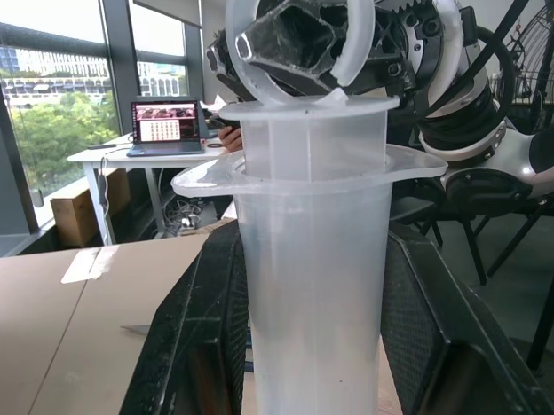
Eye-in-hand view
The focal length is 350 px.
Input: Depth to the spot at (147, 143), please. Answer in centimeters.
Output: 138 centimeters
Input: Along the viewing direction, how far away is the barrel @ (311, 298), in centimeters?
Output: 8 centimeters
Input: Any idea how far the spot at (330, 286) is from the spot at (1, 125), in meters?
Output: 1.35 meters
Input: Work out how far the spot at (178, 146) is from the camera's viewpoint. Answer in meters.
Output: 1.34 meters
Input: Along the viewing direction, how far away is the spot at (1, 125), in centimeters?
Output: 107 centimeters
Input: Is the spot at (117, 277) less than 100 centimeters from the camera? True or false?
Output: true
